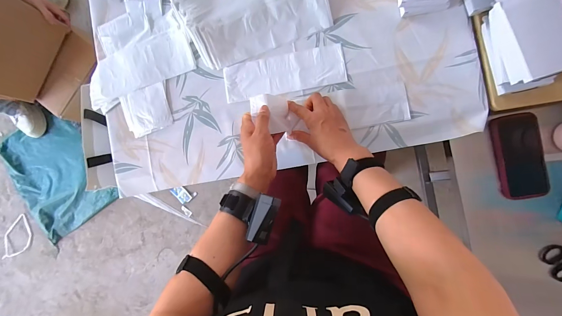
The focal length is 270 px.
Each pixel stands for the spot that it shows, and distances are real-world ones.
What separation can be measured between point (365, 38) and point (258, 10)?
0.735ft

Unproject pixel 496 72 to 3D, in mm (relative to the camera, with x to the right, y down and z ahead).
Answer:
(404, -161, 501)

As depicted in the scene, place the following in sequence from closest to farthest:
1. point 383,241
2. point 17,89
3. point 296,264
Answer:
point 383,241
point 296,264
point 17,89

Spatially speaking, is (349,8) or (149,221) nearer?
(349,8)

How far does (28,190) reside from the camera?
1.179 m

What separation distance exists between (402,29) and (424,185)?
481 millimetres

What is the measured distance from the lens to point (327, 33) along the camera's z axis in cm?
55.3

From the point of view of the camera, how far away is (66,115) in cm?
92.5

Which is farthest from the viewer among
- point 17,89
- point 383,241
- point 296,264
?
point 17,89

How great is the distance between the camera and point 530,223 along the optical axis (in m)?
0.611

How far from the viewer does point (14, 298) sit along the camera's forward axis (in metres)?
1.203

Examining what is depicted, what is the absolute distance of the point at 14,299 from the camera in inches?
47.38

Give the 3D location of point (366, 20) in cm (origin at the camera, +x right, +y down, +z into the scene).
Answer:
(17.5, -28.1, 54.8)

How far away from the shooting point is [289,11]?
1.772 ft

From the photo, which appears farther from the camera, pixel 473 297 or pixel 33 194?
pixel 33 194

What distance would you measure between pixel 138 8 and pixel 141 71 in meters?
0.143

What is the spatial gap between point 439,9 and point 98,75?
0.731 metres

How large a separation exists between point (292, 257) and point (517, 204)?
0.584m

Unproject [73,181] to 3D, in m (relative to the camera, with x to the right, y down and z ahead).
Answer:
(-0.916, 0.102, 1.177)

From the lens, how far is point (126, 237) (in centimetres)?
114.7

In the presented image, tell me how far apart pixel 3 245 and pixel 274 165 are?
151.4cm

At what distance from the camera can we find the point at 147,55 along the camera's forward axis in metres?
0.577
